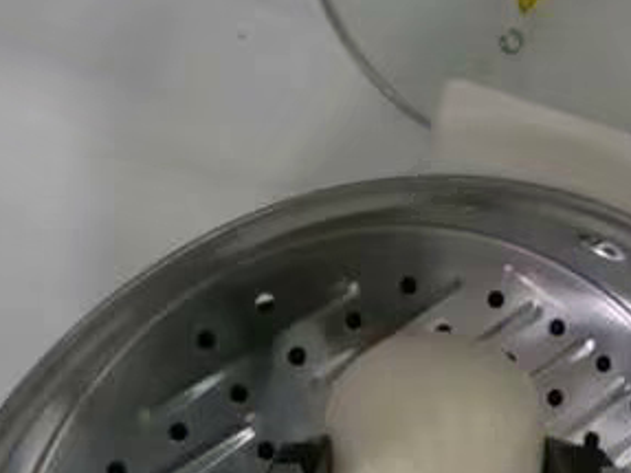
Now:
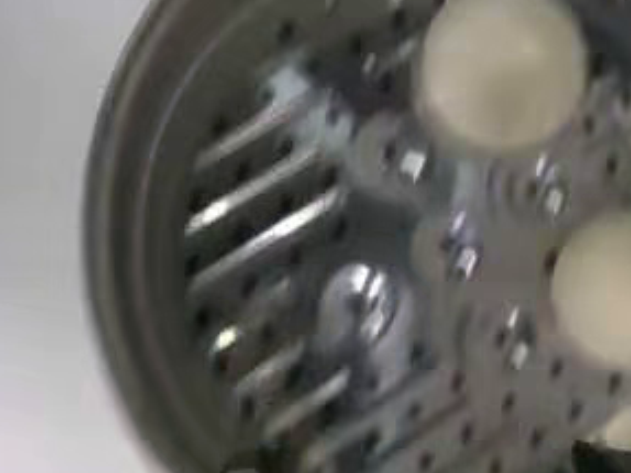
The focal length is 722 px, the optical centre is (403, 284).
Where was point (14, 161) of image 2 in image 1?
out of view
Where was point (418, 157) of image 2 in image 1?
out of view
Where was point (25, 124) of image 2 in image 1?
out of view
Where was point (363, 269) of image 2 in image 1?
out of view
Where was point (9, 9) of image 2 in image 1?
out of view
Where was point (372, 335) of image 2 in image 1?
out of view
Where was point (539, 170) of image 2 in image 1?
out of view
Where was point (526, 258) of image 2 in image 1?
out of view
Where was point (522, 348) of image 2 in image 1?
out of view
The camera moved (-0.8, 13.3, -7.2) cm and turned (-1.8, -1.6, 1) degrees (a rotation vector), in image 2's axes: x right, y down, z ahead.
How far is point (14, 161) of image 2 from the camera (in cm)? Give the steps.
In image 1: out of view, so can't triangulate
Depth ≈ 45.4 cm
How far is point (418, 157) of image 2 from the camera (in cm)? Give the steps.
In image 1: out of view, so can't triangulate
Depth ≈ 34.6 cm
